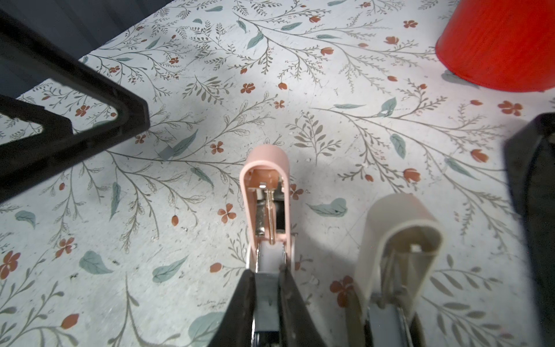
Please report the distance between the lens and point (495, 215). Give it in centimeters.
12.6
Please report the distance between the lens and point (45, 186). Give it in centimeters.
18.9
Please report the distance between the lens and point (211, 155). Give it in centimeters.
18.1
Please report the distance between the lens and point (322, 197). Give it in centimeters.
14.7
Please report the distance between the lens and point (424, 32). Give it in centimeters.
22.6
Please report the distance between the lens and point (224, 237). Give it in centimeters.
14.3
